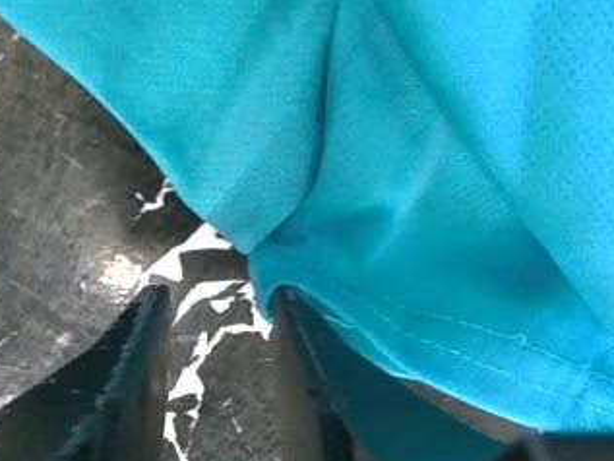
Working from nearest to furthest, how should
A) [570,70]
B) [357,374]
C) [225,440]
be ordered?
[357,374] → [570,70] → [225,440]

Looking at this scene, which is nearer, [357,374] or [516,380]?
[357,374]

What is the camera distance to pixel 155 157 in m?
0.15

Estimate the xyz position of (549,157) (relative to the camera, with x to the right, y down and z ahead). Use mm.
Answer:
(43, -13, 141)

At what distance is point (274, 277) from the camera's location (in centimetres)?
16.7

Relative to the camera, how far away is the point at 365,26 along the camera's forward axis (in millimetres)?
144

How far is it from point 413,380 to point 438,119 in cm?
6.8

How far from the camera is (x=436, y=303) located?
16.7cm

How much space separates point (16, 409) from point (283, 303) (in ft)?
0.19

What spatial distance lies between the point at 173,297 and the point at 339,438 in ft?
0.33

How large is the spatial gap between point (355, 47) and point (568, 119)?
0.04m

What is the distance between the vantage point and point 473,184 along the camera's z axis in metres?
0.15

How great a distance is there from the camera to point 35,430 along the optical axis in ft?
0.26

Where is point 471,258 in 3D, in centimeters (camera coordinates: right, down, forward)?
(3.4, 0.6, 16.3)

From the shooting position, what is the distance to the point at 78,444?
0.07 metres

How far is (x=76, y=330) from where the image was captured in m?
0.17

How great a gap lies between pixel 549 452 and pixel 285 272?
0.434 feet

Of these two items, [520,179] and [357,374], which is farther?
[520,179]

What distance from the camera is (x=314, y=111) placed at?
152 millimetres

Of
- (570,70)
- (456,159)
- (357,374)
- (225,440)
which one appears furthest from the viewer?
(225,440)

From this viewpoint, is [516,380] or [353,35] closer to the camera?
[353,35]

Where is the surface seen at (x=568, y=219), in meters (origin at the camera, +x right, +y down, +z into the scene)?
(0.047, -0.002, 0.142)

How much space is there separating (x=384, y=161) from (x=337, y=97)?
1.6 centimetres
